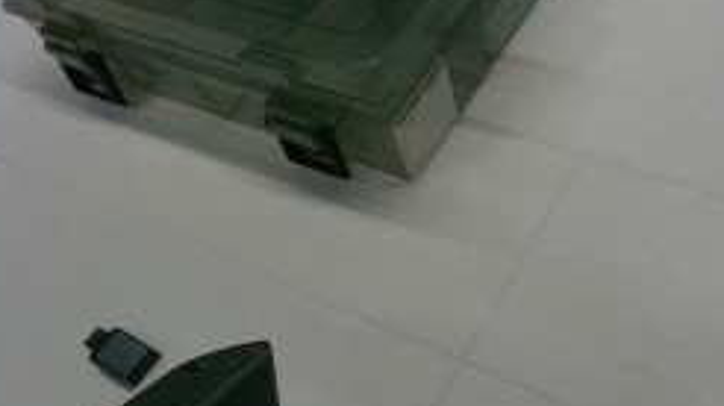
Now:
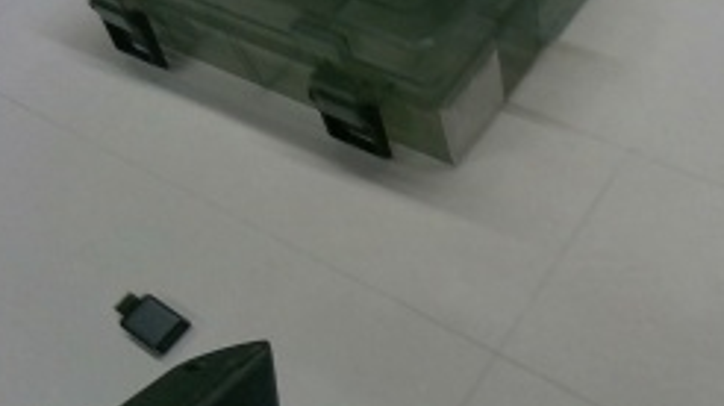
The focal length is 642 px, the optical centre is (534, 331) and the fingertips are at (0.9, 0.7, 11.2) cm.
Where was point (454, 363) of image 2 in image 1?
[422, 373]
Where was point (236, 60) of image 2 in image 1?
[194, 93]
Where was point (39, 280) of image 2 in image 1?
[8, 321]
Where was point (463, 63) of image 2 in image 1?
[413, 80]
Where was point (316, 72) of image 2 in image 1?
[269, 99]
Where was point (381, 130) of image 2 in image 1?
[338, 152]
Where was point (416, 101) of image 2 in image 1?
[369, 120]
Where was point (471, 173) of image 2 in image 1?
[429, 187]
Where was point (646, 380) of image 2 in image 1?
[613, 378]
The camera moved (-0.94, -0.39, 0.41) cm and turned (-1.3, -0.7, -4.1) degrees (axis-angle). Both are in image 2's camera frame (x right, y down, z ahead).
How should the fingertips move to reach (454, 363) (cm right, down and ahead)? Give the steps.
In image 1: (422, 373)
Lens distortion: small
Corrected for the turn = (422, 373) rotated by (1.3, 0.7, 4.1) degrees = (428, 351)
Disparity in x = 428 - 454 = -26 px
Pixels from centre = 428 - 534 = -106 px
Depth = (focal length × move right - pixels from centre × move ahead) / disparity = (642 × (-0.94) - (-106) × 0.41) / (-26) = (-603.48 - (-43.46)) / (-26) = -560.02 / (-26) = 21.5 cm
Right of the camera = (x - centre x) × depth / focal length = (454 - 534) × 21.5 / 642 = -2.7 cm
Down from the camera = (y - centre y) × depth / focal length = (363 - 331) × 21.5 / 642 = 1.1 cm
Offset = (right, down, depth) - fingertips = (-2.7, 1.1, 21.5) - (0.9, 0.7, 11.2) = (-3.6, 0.4, 10.3) cm
Between the fingers? no
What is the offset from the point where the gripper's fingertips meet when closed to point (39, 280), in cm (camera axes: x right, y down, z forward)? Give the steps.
In image 1: (8, 321)
Lens distortion: small, but the shift is too small to rely on once the turn is undone
Depth ≈ 23.5 cm
Right of the camera ≈ -18.3 cm
Down from the camera ≈ -1.9 cm
Offset = (right, down, depth) - fingertips = (-18.3, -1.9, 23.5) - (0.9, 0.7, 11.2) = (-19.2, -2.6, 12.3) cm
Between the fingers? no
